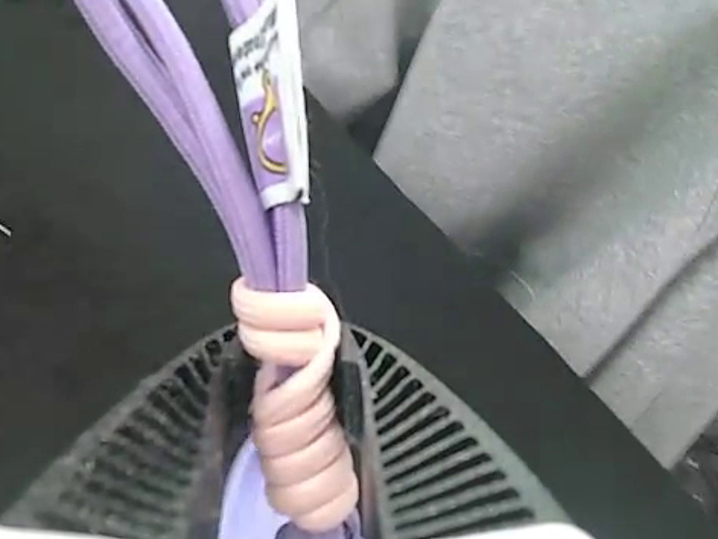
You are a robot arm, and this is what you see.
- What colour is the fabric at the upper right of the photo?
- Grey
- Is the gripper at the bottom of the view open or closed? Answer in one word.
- Closed
- Estimate depth: the surface at (99, 84).
- approx. 45.9 centimetres
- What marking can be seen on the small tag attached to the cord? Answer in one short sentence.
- It has a curved gold design on a purple patch, with dark print above it.
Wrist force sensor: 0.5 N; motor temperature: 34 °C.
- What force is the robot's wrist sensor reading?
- 0.5 N
- Is the surface at (540, 238) nearer the camera than the pink coil at (295, 431), or is it the reverse?
- the pink coil at (295, 431)
